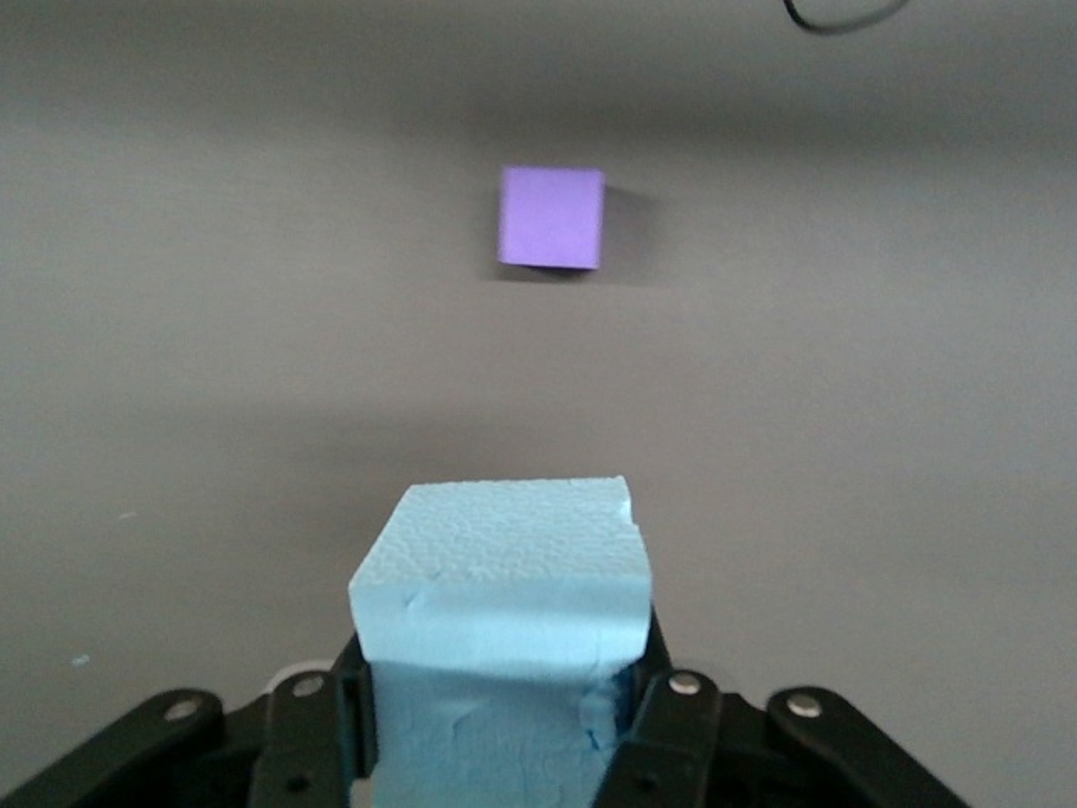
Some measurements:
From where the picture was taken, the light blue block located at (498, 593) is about 13cm away.
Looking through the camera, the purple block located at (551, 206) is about 40cm away.
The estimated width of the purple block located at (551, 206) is 6cm.
